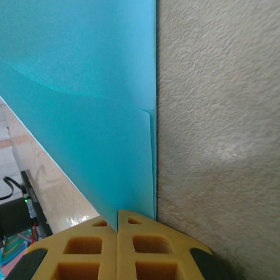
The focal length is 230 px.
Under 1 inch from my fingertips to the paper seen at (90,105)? Nope
